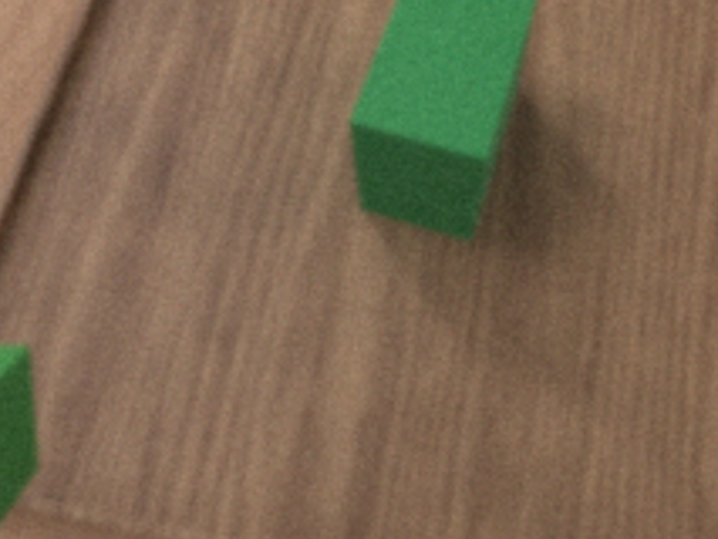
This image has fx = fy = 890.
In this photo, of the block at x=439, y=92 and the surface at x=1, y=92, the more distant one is the surface at x=1, y=92.
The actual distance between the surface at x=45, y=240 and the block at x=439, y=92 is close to 154 mm.
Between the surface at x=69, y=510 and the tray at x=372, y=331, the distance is 107 mm.
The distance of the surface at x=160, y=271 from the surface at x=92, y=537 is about 87 mm.
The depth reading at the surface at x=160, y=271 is 318 mm.
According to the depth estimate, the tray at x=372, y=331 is 307 mm from the camera.
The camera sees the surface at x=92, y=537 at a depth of 293 mm.
